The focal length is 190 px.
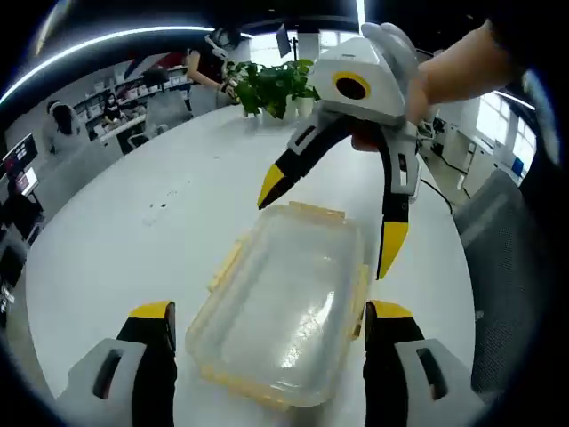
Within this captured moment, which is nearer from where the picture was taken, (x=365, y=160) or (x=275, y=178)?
(x=275, y=178)

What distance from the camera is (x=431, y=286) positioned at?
185 mm

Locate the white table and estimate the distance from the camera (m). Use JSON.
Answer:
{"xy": [124, 240], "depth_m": 0.260}

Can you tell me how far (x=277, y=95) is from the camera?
57.5 cm

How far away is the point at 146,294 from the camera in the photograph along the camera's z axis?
18.9cm

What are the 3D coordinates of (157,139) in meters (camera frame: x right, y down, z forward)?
(-0.618, -0.389, 0.749)

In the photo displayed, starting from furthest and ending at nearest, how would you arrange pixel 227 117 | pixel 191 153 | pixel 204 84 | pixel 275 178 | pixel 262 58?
1. pixel 262 58
2. pixel 204 84
3. pixel 227 117
4. pixel 191 153
5. pixel 275 178

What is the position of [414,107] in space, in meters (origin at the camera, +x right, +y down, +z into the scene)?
(0.143, -0.115, 0.135)

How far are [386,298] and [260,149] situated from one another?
46.2 centimetres

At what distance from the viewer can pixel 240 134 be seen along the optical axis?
0.622 m

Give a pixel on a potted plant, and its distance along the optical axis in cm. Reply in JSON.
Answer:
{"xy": [276, 84], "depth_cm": 52.9}

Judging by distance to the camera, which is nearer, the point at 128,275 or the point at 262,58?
the point at 128,275

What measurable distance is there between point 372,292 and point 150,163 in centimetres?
69.1

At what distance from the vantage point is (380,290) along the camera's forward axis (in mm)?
195

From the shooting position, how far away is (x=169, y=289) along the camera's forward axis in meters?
0.200

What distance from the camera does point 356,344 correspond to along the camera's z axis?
15.0 centimetres

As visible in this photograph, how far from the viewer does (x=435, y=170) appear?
204.2 cm

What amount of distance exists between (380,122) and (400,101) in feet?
0.111

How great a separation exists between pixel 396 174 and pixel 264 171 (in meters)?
0.314
